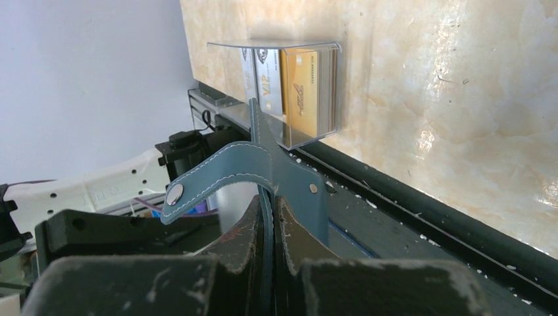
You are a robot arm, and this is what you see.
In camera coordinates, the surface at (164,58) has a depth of 70.8 cm.
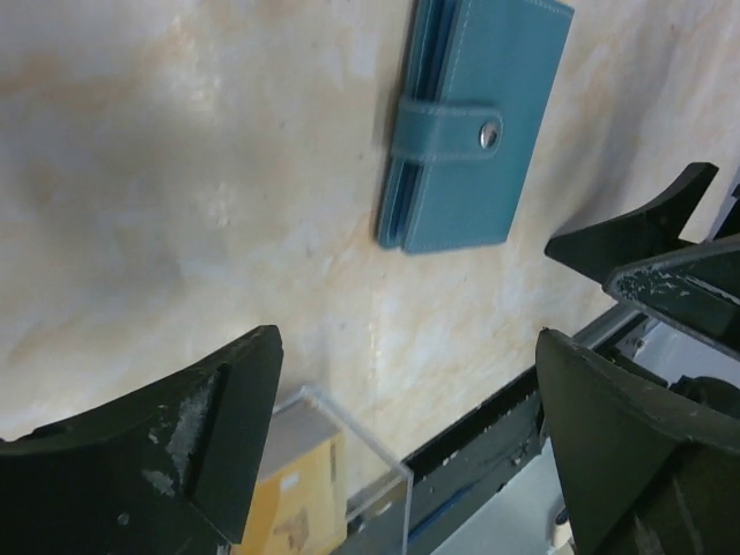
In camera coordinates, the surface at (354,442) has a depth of 27.4 cm.
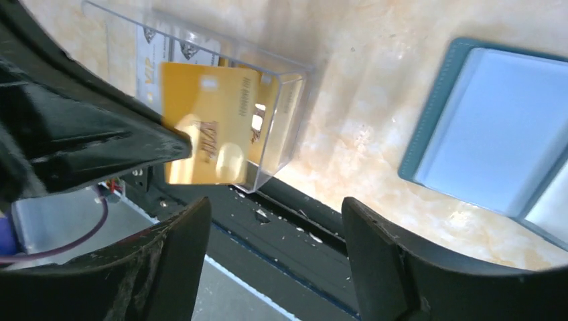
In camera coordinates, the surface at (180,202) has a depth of 36.4 cm.
